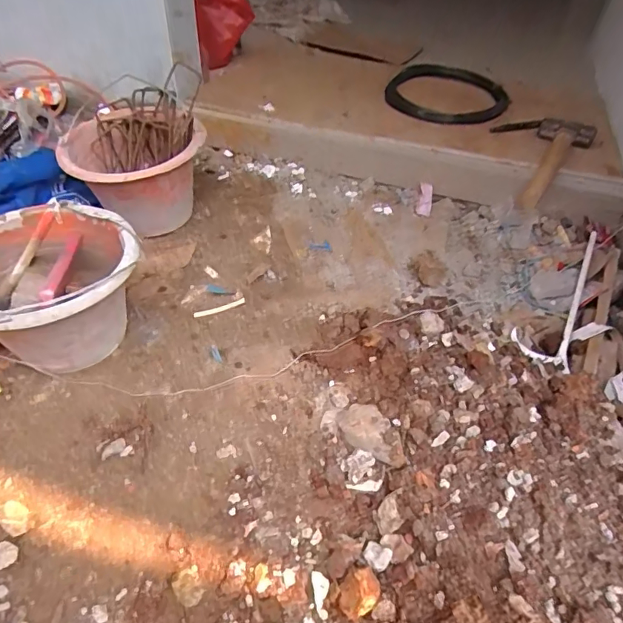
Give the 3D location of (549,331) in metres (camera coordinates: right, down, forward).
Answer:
(0.376, 0.032, 0.754)

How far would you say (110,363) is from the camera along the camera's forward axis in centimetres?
73.4

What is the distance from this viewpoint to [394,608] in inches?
18.37

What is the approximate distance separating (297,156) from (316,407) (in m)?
0.611

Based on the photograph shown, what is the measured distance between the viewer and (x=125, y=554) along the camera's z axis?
543 millimetres

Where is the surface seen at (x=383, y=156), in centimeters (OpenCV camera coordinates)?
(16.1, -34.7, 107.1)

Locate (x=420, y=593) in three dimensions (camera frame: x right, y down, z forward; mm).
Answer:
(107, 276, 469)

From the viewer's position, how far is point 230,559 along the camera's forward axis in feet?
1.739

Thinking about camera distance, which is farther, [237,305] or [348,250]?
[348,250]

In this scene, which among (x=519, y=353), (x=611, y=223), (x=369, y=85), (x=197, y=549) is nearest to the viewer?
(x=197, y=549)

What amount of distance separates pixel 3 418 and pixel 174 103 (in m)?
0.617

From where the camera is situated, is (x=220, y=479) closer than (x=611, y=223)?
Yes

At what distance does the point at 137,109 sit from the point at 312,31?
2.665 ft

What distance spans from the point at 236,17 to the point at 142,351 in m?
0.967

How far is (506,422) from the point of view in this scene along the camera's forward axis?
0.594 meters

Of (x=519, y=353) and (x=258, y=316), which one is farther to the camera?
(x=258, y=316)

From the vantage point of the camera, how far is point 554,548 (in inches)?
17.93

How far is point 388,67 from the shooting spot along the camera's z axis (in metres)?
1.331

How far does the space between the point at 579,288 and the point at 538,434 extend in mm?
329

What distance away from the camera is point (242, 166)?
3.478ft

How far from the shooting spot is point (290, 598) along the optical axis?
0.502m

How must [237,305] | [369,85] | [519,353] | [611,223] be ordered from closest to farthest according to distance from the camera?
[519,353]
[237,305]
[611,223]
[369,85]

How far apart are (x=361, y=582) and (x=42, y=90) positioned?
1.149 metres
